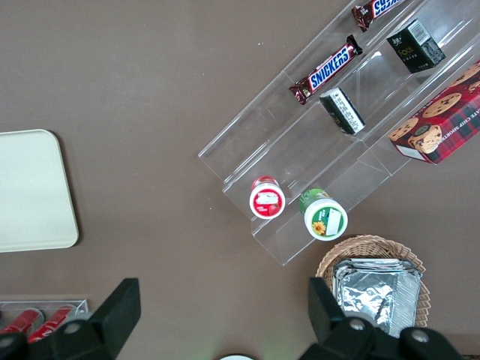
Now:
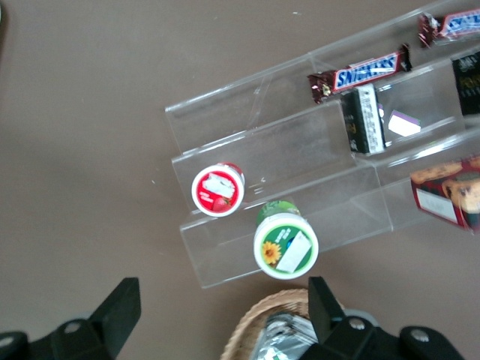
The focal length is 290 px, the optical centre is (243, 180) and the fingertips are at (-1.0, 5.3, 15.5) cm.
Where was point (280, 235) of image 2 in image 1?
[320, 215]
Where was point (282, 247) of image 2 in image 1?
[324, 222]
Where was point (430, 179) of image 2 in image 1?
[400, 136]
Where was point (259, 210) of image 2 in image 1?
[299, 201]
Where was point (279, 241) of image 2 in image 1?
[321, 219]
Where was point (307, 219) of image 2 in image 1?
[332, 196]
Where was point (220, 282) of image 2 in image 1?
[292, 257]
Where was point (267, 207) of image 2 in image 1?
[303, 198]
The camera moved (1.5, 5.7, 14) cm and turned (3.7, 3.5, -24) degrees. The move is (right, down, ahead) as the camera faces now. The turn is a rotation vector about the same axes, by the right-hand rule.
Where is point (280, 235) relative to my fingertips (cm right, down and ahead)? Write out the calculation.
In image 1: (320, 215)
Lens distortion: small
Corrected for the turn = (320, 215) rotated by (-3.7, -3.5, 24) degrees = (278, 258)
Disparity in y = 258 - 235 = 23 px
Pixels from centre = 258 - 180 = 78 px
Depth = (focal length * move down - pixels from centre * move ahead) / disparity = (290 * 5.7 - 78 * 14) / 23 = (1653 - 1092) / 23 = 561 / 23 = 24.4 cm
Right of the camera = (x - centre x) * depth / focal length = (280 - 243) * 24.4 / 290 = 3.1 cm
Down from the camera = (y - centre y) * depth / focal length = (235 - 180) * 24.4 / 290 = 4.6 cm
Offset = (right, down, depth) - fingertips = (3.1, 4.6, 24.4) - (-1.0, 5.3, 15.5) = (4.1, -0.7, 8.9) cm
Is that point where the fingertips would close? no
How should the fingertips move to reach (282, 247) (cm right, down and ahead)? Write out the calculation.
In image 1: (324, 222)
Lens distortion: small
Corrected for the turn = (324, 222) rotated by (-3.7, -3.5, 24) degrees = (279, 266)
Disparity in y = 266 - 247 = 19 px
Pixels from centre = 266 - 180 = 86 px
Depth = (focal length * move down - pixels from centre * move ahead) / disparity = (290 * 5.7 - 86 * 14) / 19 = (1653 - 1204) / 19 = 449 / 19 = 23.6 cm
Right of the camera = (x - centre x) * depth / focal length = (282 - 243) * 23.6 / 290 = 3.2 cm
Down from the camera = (y - centre y) * depth / focal length = (247 - 180) * 23.6 / 290 = 5.5 cm
Offset = (right, down, depth) - fingertips = (3.2, 5.5, 23.6) - (-1.0, 5.3, 15.5) = (4.2, 0.2, 8.1) cm
Is that point where the fingertips would close? no
